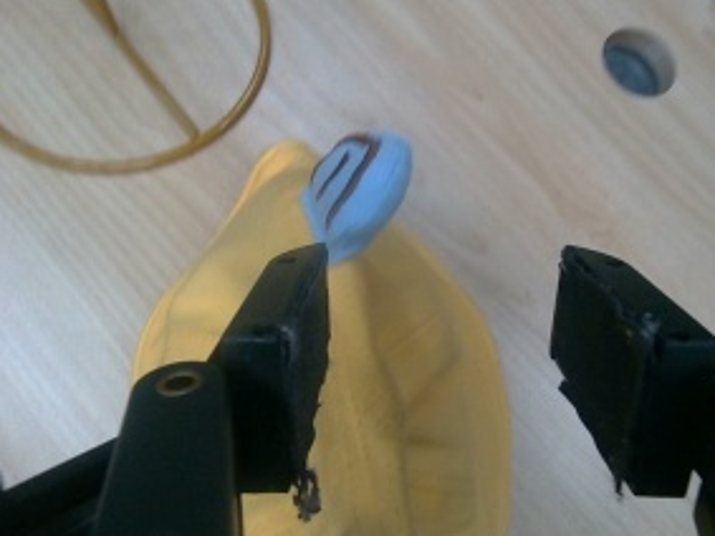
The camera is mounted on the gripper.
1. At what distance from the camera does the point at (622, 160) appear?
~315 mm
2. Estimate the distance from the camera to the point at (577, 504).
~264 mm
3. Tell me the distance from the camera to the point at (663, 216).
~309 mm
